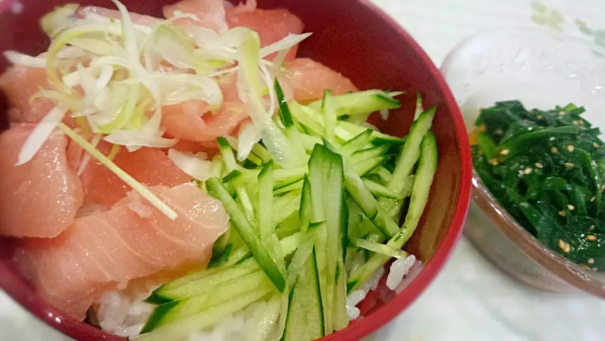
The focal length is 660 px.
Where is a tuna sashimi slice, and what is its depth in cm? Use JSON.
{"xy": [121, 248], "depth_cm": 17.6}
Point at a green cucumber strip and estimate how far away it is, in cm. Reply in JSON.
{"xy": [333, 219], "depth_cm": 18.6}
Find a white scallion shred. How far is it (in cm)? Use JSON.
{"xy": [119, 172], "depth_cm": 18.2}
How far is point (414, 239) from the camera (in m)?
0.20
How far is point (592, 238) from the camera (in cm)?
24.2
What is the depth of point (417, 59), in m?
0.22
